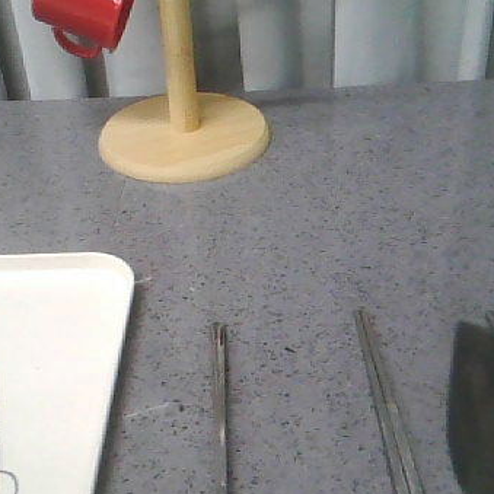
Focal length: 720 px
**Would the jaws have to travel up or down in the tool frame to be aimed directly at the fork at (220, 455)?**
down

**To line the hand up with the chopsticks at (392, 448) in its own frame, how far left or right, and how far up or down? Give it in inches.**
right 3.3, down 6.4

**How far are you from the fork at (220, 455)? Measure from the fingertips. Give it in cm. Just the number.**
25.4

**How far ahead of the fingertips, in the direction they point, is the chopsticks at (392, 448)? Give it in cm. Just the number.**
19.0

